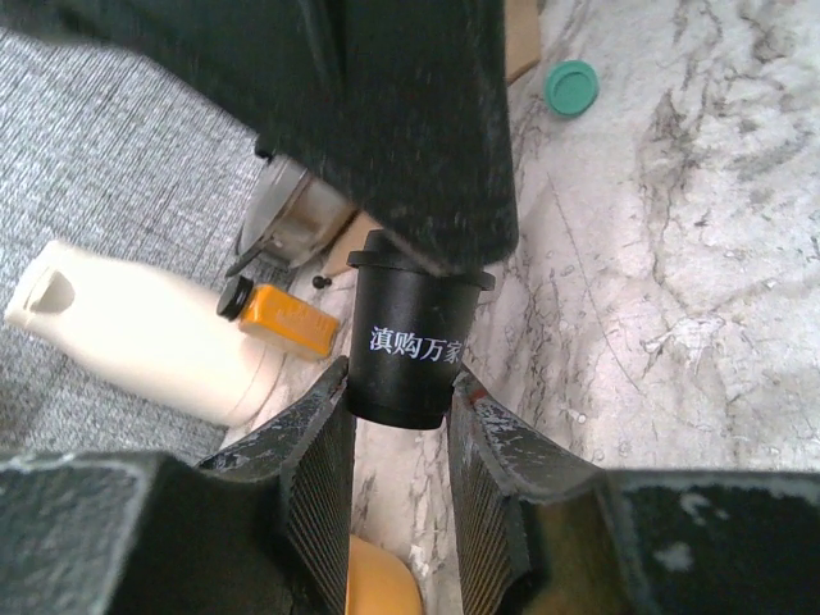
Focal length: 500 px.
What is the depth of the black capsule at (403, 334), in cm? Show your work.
Physical span ≈ 2.7 cm
Endpoints: (353, 317), (461, 355)
Span in pixels = √((461 − 353)² + (355 − 317)²) = 114 px
Depth = focal length × physical span ÷ span in pixels = 500 × 2.7 ÷ 114 = 11.8 cm
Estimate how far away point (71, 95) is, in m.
0.59
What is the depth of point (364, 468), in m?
0.36
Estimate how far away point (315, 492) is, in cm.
7.8
